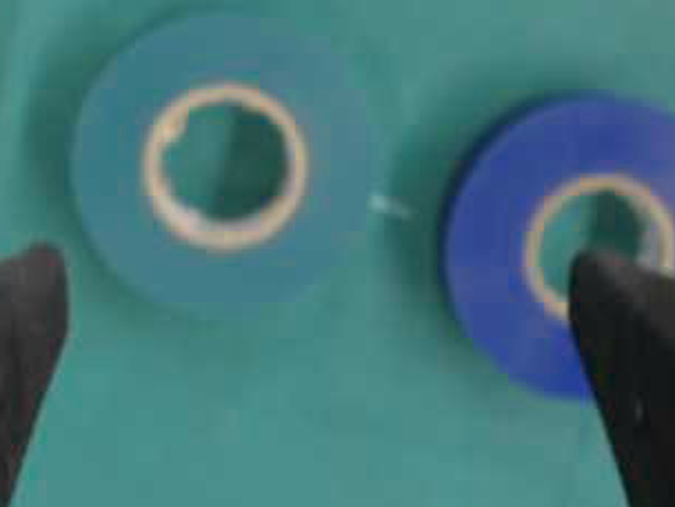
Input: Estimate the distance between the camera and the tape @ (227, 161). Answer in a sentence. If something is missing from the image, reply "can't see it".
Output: Seen from the camera, the tape @ (227, 161) lies at a depth of 34.7cm.
